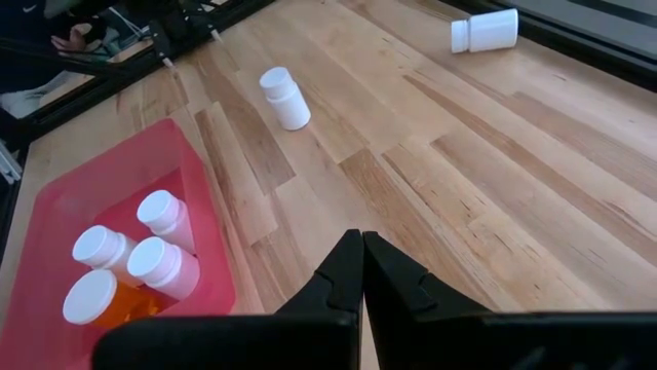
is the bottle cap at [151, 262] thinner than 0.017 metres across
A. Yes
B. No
B
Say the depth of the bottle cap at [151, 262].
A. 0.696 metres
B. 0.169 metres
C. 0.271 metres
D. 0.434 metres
C
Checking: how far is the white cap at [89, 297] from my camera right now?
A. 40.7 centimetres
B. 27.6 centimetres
B
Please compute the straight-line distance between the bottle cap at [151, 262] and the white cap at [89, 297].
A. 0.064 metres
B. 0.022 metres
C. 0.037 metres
A
